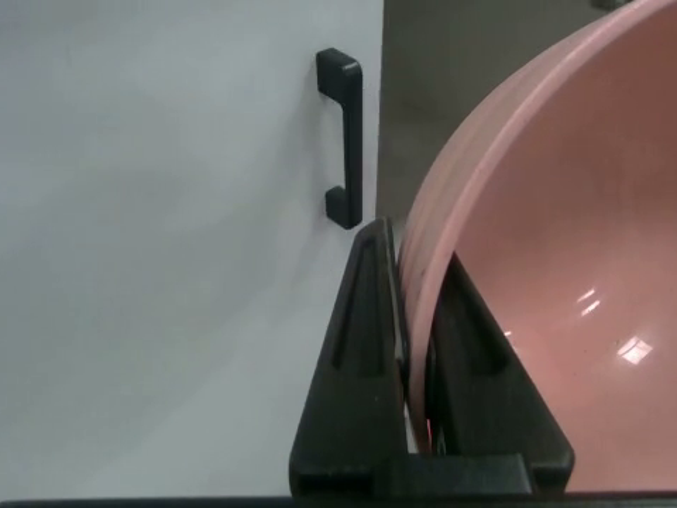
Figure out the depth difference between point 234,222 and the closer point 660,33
147mm
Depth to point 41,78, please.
159mm
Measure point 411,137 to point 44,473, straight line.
626mm
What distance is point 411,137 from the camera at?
730mm
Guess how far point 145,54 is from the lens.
176mm
